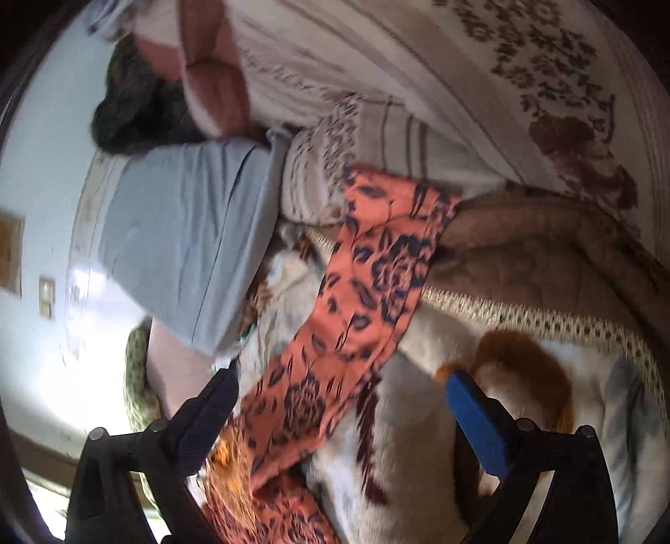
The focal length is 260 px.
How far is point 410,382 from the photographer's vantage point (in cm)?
17.5

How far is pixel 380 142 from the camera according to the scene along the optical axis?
20.0 cm

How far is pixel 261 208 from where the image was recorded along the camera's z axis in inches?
15.08

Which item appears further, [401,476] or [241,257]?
[241,257]

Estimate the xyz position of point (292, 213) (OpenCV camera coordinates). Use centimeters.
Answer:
(-7.4, -12.7, 38.3)

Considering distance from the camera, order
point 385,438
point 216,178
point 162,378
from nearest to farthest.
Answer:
point 385,438
point 216,178
point 162,378

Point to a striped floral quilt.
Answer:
[481,83]

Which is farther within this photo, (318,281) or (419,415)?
(318,281)

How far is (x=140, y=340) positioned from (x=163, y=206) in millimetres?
547

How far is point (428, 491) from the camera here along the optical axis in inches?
4.56

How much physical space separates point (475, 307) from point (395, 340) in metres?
0.07

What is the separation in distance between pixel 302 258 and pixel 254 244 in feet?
0.31

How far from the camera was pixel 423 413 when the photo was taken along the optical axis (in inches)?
6.20

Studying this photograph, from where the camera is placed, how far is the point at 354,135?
225 millimetres

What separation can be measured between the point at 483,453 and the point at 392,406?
103 millimetres

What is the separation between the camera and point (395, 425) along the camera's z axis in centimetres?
15.7

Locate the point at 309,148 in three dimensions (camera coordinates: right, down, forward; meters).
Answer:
(-0.041, -0.197, 0.305)

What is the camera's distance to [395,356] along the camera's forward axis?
19.2 cm
